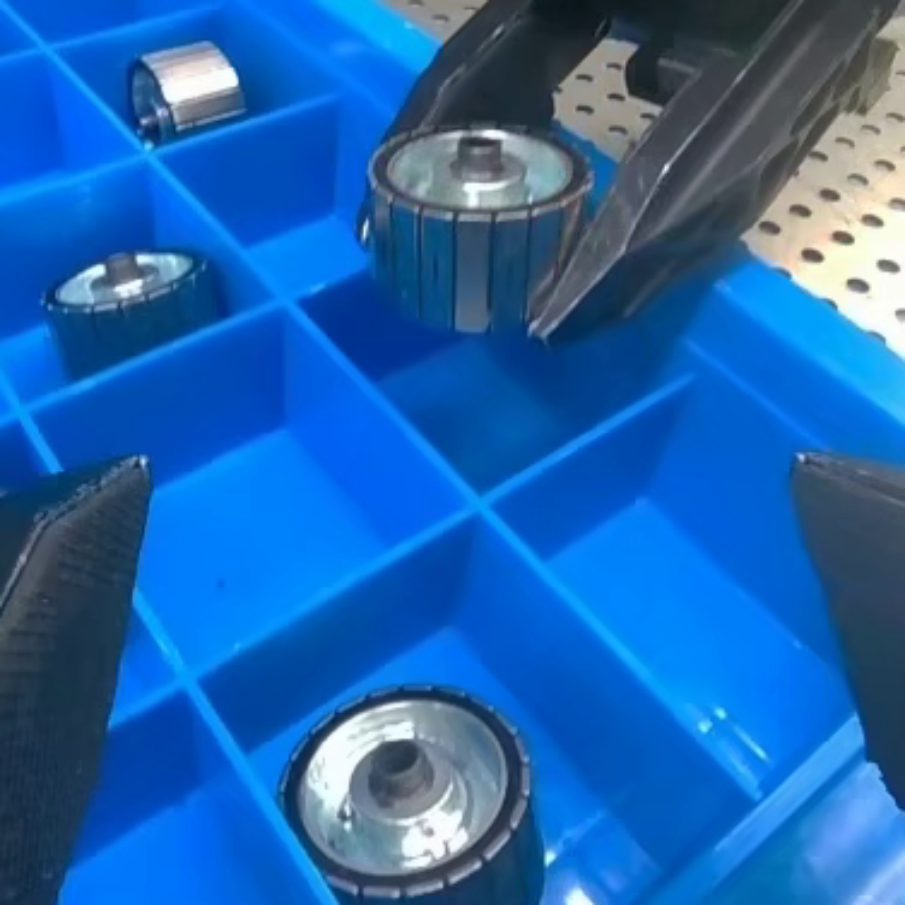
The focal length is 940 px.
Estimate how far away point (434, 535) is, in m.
0.155
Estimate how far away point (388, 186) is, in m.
0.160
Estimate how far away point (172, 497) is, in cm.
19.2
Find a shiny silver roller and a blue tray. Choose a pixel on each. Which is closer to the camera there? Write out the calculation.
Shiny silver roller: pixel (470, 225), depth ≈ 15.0 cm
Blue tray: pixel (588, 540), depth ≈ 18.8 cm
Depths: 15.0 < 18.8
Answer: shiny silver roller
